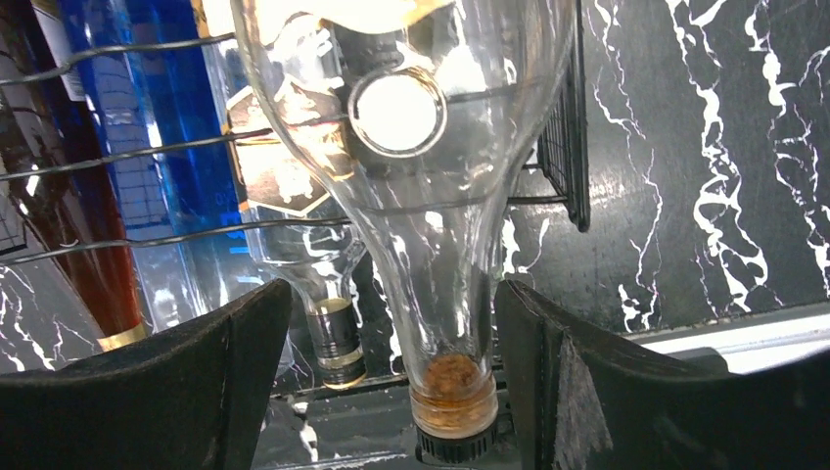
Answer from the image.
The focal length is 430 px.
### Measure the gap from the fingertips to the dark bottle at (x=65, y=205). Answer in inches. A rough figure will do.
about 10 in

